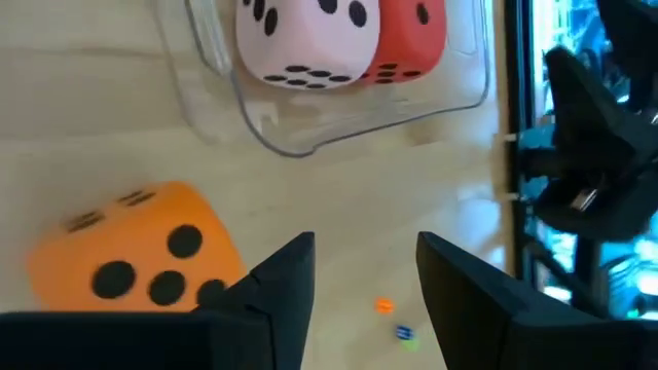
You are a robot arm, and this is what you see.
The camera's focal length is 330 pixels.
After a horizontal flip of the image, would the pink die @ (306, 39) sit on the left side of the red die @ (414, 27)?
No
If the red die @ (414, 27) were spun around to face directly toward the pink die @ (306, 39), which side of the picture would it be facing, left or right?
Left
